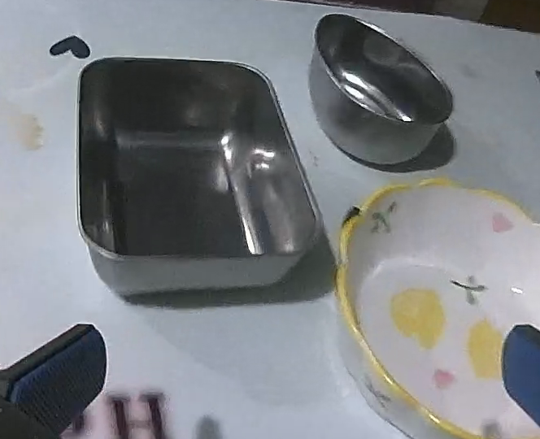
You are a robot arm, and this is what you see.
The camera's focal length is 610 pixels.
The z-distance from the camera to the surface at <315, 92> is 0.373 meters.
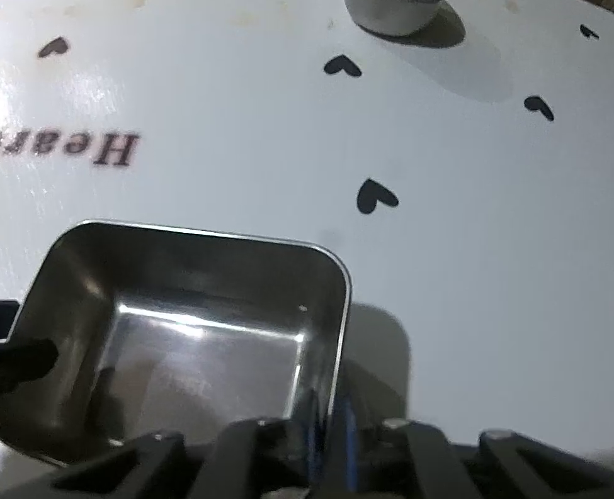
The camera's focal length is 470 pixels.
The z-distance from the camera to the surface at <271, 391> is 0.204 meters.
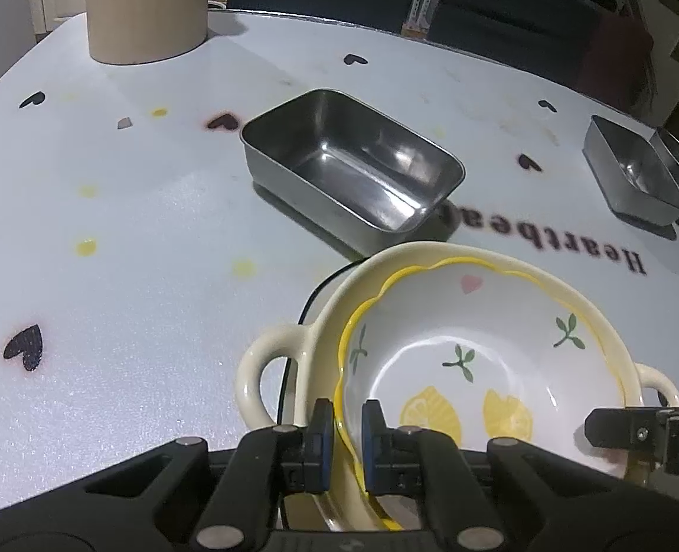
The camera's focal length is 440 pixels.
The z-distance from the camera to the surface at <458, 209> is 0.335 meters.
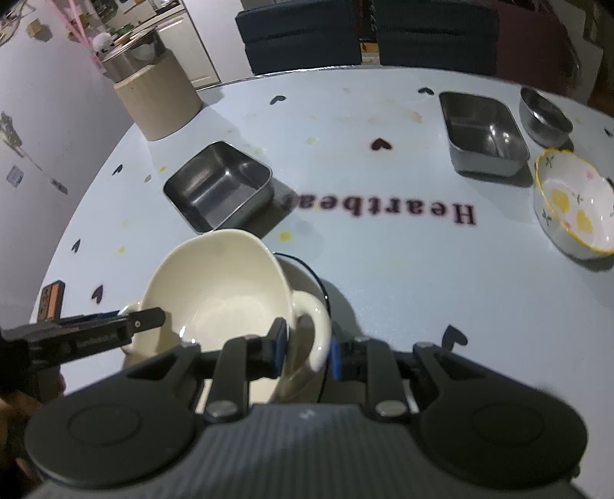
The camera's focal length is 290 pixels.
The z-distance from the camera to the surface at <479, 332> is 0.220 meters.
